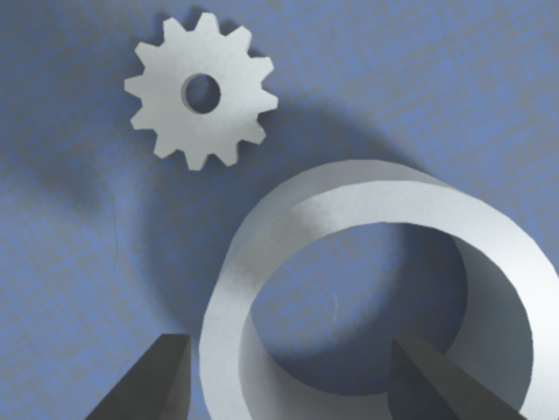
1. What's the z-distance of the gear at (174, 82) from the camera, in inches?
Roughly 6.3 in.
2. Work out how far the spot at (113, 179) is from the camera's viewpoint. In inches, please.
Roughly 6.8 in.
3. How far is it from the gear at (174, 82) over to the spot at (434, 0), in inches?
Roughly 3.3 in.
